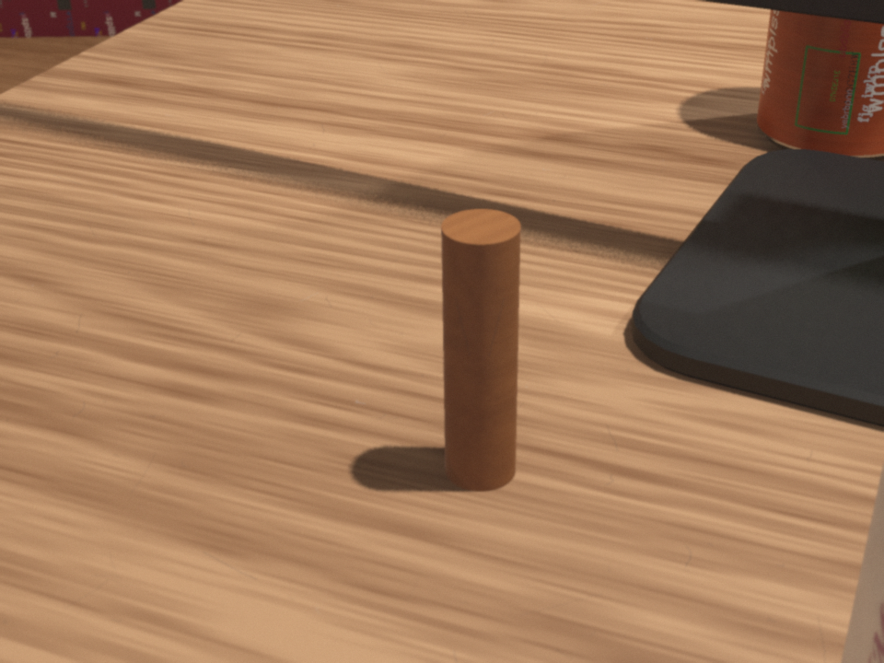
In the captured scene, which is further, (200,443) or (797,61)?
(797,61)

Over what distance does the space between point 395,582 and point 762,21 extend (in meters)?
0.474

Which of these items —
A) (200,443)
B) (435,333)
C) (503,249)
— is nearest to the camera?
(503,249)

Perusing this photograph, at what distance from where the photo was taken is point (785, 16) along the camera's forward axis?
49.4 centimetres

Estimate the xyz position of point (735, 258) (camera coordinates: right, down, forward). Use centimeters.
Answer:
(9.9, -2.5, 41.8)

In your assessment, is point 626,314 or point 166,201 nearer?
point 626,314

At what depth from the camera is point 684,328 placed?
379mm

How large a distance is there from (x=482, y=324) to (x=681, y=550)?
7.5 centimetres

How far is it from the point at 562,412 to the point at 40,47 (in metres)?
3.346

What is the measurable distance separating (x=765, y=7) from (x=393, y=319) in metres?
0.154

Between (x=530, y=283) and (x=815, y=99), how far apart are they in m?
0.158

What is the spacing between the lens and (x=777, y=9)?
15.35 inches

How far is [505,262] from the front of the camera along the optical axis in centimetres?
29.5

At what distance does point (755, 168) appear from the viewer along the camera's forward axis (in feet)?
1.575

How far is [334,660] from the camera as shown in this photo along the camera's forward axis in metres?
0.278

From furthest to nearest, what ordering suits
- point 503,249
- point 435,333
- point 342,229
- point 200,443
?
point 342,229 → point 435,333 → point 200,443 → point 503,249

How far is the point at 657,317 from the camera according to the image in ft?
1.263

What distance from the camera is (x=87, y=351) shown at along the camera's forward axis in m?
0.392

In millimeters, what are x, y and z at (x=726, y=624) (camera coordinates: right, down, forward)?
(65, 67, 286)

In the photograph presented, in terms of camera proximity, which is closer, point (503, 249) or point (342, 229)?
point (503, 249)

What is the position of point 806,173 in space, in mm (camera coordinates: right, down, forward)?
(140, -61, 476)

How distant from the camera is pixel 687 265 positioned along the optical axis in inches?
16.28

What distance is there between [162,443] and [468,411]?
9.2 cm
